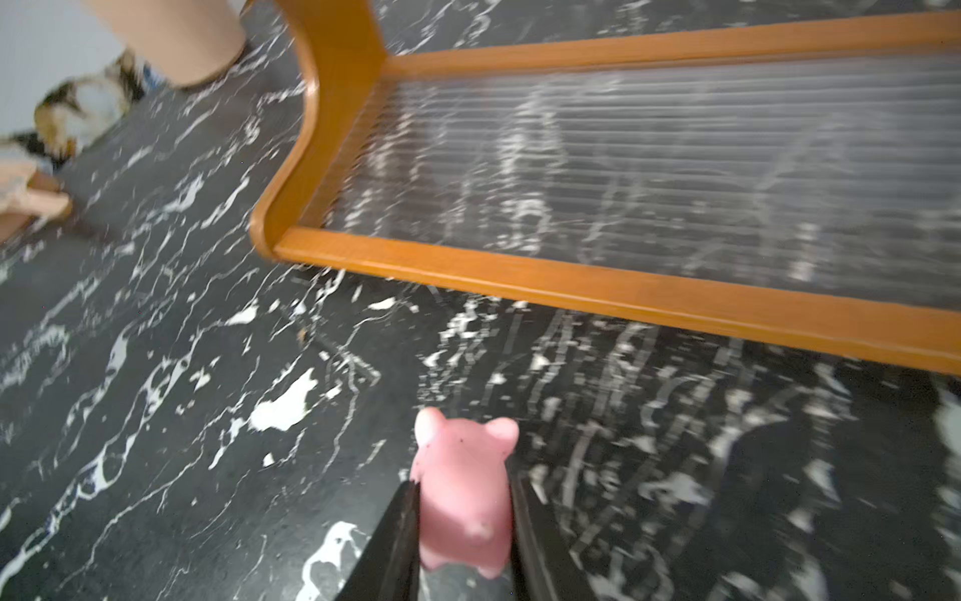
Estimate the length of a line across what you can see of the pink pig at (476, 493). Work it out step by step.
True size ≈ 2.2 cm
Edge pixels: (420, 490), (510, 496)
Size in the image = sqrt((510 - 420)^2 + (496 - 490)^2) = 90 px
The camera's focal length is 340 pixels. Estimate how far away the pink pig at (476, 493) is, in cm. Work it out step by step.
Distance from the camera = focal length * true size / size in the image = 340 * 2.2 / 90 = 8.3 cm
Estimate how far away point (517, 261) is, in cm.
16.3
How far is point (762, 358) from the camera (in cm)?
14.2
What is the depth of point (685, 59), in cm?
21.9
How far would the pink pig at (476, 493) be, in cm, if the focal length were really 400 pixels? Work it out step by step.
Distance from the camera = focal length * true size / size in the image = 400 * 2.2 / 90 = 9.8 cm
